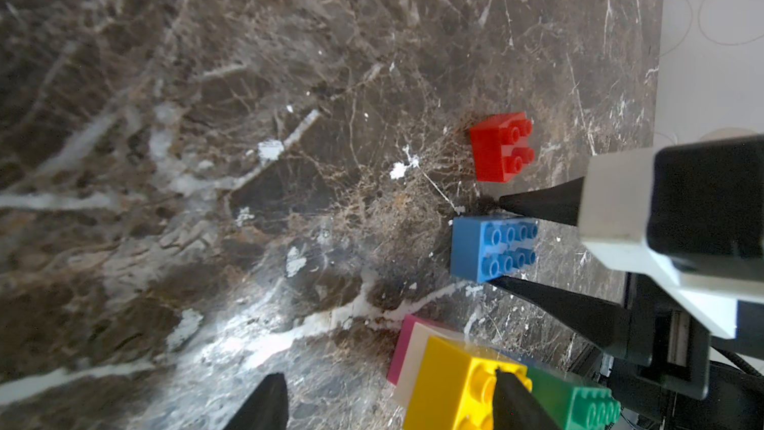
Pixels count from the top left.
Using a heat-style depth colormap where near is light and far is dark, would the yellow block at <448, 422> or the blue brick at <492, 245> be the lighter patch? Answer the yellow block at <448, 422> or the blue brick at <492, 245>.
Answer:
The yellow block.
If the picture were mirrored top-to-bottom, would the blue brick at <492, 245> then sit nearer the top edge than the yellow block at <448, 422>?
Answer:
No.
